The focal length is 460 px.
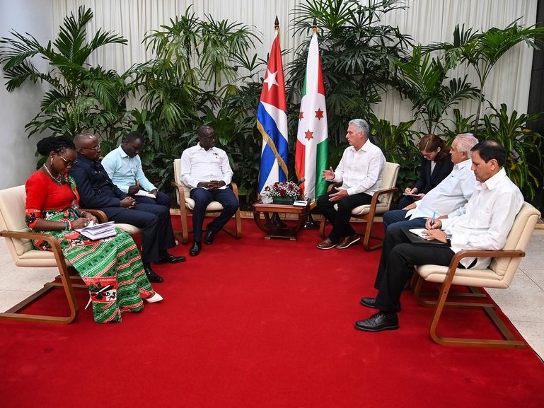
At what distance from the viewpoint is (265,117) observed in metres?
5.77

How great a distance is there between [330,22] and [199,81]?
6.82 feet

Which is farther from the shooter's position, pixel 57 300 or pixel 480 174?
pixel 57 300

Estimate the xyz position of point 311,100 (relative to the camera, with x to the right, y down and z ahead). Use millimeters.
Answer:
(492, -1290, 5689)

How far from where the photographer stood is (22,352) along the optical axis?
2.77 m

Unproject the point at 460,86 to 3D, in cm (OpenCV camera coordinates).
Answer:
(249, -155, 603)

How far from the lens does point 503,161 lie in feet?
9.50

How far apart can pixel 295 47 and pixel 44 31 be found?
376 centimetres

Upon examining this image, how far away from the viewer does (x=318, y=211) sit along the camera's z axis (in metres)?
5.18

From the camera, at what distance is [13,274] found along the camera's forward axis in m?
4.05

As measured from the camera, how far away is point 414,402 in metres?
2.34

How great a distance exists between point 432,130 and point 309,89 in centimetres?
201

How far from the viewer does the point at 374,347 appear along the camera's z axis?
2.87 m

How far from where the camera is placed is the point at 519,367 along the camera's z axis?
2.67 m

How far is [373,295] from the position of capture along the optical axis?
3703mm

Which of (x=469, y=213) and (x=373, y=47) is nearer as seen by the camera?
(x=469, y=213)

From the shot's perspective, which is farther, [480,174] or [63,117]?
[63,117]

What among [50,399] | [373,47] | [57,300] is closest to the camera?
[50,399]

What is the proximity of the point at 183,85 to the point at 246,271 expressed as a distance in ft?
10.2

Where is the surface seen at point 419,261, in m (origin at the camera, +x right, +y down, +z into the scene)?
(0.97, 0.38, 3.02)

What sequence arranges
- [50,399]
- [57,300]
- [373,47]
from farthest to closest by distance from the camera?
[373,47] > [57,300] > [50,399]

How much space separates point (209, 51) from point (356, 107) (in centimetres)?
205

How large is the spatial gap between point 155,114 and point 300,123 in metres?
2.01
